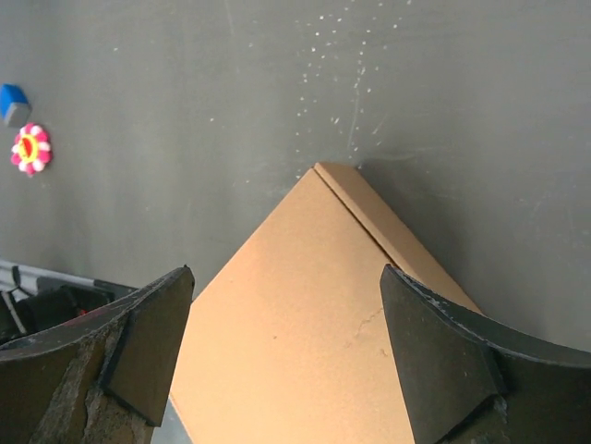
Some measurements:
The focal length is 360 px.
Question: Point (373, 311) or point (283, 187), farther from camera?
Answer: That's point (283, 187).

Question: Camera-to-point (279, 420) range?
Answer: 271 millimeters or so.

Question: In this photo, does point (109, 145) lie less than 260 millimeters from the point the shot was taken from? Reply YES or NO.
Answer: NO

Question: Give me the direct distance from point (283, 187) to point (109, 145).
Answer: Around 259 millimeters.

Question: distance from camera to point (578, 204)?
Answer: It's about 216 millimeters away.

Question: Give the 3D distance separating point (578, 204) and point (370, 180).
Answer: Looks like 132 millimeters.

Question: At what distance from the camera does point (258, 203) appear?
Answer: 339 millimeters from the camera.

